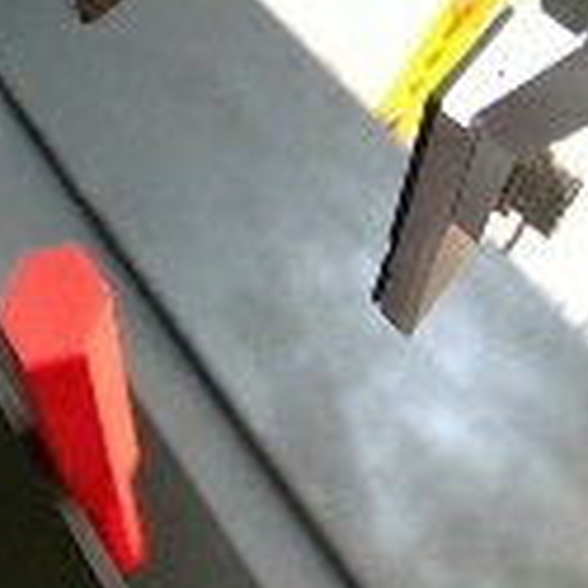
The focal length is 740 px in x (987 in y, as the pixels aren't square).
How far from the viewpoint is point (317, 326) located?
42.9 cm

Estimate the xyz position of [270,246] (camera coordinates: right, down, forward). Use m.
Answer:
(-0.015, -0.022, 0.448)

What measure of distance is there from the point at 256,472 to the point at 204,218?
0.421 feet

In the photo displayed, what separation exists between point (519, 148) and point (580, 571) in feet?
1.11

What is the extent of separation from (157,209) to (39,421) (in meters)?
0.30

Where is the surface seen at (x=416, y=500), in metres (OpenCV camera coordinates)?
(0.062, 0.080, 0.393)

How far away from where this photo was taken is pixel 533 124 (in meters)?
0.10

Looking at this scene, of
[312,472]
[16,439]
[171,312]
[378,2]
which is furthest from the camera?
[378,2]

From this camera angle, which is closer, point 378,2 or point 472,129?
point 472,129

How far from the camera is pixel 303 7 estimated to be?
1.56 metres

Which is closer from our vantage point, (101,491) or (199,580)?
(101,491)

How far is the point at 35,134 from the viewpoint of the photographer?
0.46m

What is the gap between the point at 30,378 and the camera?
0.14 meters

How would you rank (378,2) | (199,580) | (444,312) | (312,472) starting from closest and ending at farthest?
(199,580) < (312,472) < (444,312) < (378,2)

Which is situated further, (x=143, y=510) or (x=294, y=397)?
(x=294, y=397)

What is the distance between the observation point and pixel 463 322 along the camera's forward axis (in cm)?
45.0

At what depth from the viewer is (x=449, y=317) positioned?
0.45m

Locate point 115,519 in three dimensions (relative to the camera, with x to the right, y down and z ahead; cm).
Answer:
(-4.9, 4.6, 19.7)

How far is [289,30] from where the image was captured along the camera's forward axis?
0.54 meters

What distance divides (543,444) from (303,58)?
0.25 metres

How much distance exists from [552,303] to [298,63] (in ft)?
0.67

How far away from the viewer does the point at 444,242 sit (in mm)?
113

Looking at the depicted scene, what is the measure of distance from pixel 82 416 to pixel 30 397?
11 millimetres
